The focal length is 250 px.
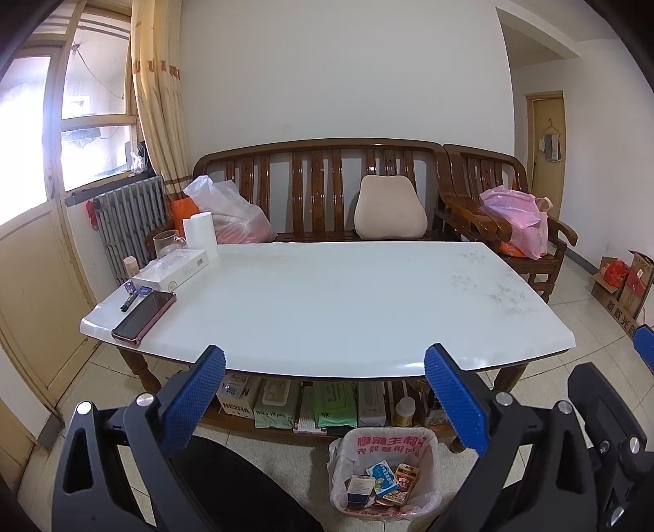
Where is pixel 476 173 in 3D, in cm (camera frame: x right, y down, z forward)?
(102.3, -68.0, 135.7)

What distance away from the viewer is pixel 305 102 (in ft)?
4.272

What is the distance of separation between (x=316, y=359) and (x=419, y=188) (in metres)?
1.484

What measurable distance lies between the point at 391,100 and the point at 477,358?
1.563 metres

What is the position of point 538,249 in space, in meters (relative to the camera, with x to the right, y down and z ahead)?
(1.070, -0.131, 0.905)

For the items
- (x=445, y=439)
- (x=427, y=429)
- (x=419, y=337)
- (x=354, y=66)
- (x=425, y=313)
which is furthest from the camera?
(x=354, y=66)

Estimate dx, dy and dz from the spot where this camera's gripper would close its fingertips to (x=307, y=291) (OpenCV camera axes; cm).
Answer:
(-3.2, -0.2, 35.7)

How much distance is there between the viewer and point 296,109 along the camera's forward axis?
1.323 meters

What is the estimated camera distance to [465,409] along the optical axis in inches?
2.66

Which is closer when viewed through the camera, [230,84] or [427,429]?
[427,429]

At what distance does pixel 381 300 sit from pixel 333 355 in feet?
0.518

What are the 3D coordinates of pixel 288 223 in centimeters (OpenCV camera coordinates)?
(-22.5, -33.5, 158.2)

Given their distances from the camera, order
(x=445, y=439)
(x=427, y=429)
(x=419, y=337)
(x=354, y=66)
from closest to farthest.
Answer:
(x=419, y=337), (x=427, y=429), (x=445, y=439), (x=354, y=66)

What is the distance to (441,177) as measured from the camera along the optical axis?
129.7 cm

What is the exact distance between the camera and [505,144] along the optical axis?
1.281 meters

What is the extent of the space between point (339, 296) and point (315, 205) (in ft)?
3.592

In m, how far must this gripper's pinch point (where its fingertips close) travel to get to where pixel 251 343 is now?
0.264

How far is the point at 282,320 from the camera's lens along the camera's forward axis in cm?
40.9

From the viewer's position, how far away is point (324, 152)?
142.4 cm

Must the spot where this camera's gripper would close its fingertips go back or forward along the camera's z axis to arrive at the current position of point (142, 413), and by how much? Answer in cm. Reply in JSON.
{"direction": "back", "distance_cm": 7.6}

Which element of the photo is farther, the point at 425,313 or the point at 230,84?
the point at 230,84

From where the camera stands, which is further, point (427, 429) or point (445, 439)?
point (445, 439)

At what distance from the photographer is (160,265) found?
540 mm

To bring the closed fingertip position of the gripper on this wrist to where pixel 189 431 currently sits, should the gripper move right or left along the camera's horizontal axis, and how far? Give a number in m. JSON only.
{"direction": "left", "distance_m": 0.048}

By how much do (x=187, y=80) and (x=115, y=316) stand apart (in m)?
1.727

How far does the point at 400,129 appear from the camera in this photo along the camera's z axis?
134.4 cm

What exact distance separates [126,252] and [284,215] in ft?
3.257
